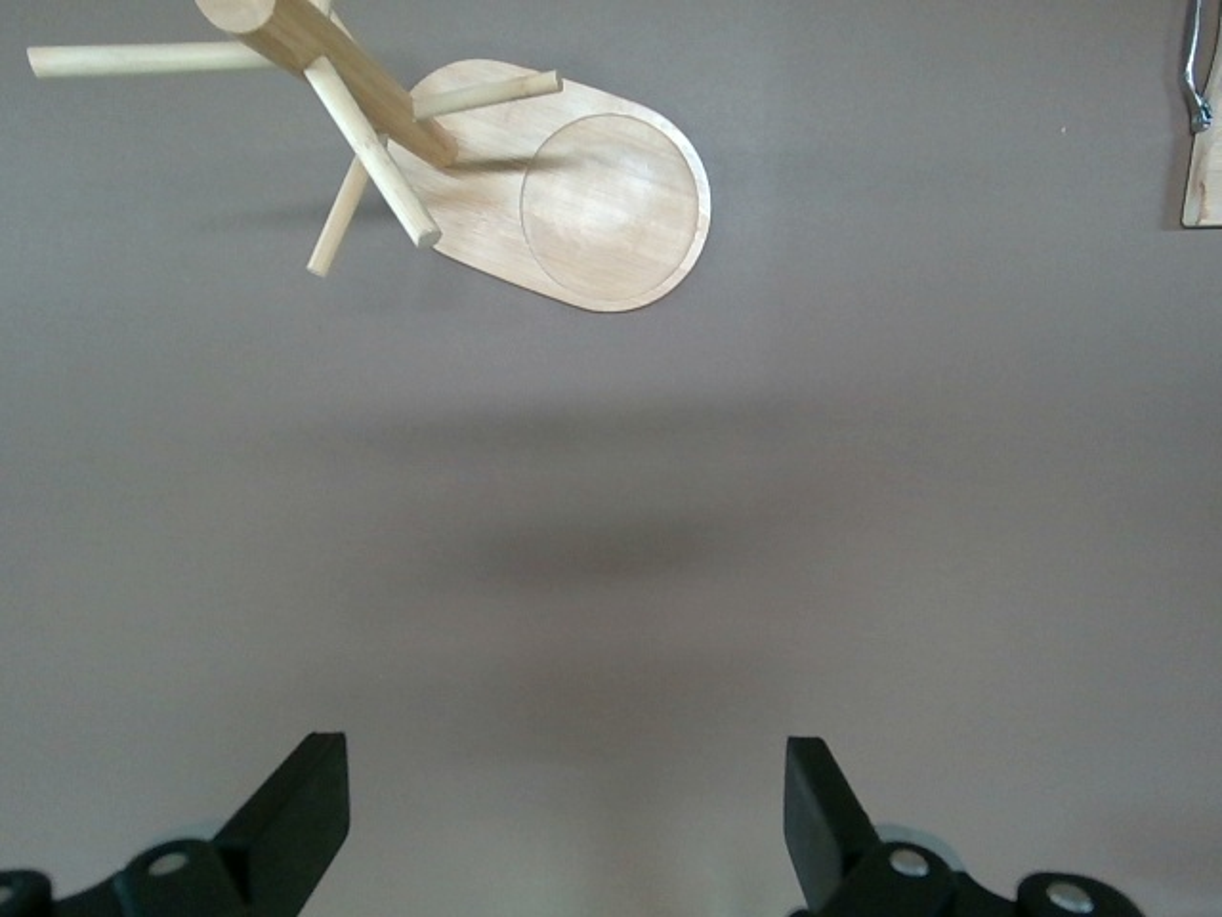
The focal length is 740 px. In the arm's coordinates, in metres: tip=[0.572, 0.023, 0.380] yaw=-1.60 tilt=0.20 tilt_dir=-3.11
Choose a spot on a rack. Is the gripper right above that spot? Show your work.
Rack: at (600, 213)
Where the gripper would land: (594, 404)
Offset right in the picture: about 0.007 m
Offset up in the picture: about 0.130 m
Picture right, in the arm's axes = (cos(yaw), sin(yaw)) = (cos(-1.60), sin(-1.60)) = (-0.029, -1.000)
Picture up, in the arm's axes = (-sin(yaw), cos(yaw)) = (1.000, -0.029)
Move = offset right * picture right + offset up * picture up = 0.007 * (-0.029, -1.000) + 0.130 * (1.000, -0.029) = (0.130, -0.011) m
Goal = tip + move = (0.572, 0.023) + (0.130, -0.011) = (0.702, 0.012) m
Length of the move = sqrt(0.130^2 + (-0.011)^2) = 0.130 m
Lined up (within 0.02 m)? 0.130 >= 0.02, so no
